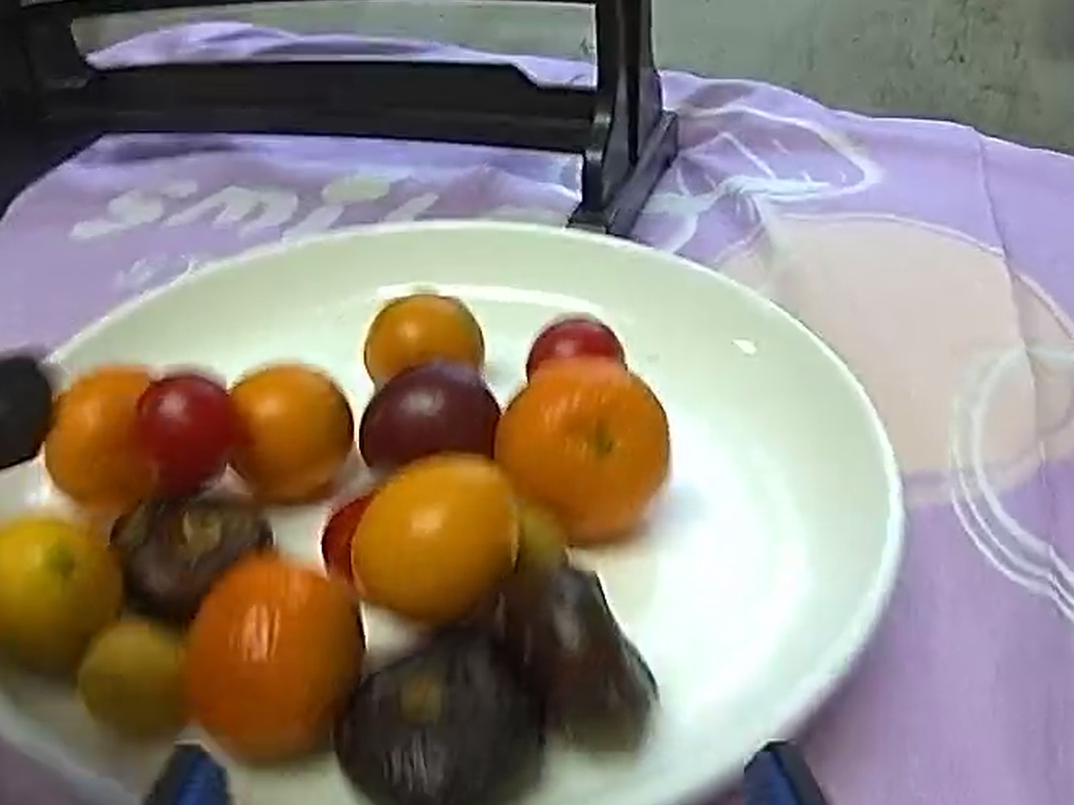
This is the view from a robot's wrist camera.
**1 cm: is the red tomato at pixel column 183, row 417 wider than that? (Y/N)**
Y

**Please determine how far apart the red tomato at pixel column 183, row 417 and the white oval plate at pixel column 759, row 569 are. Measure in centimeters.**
15.2 cm

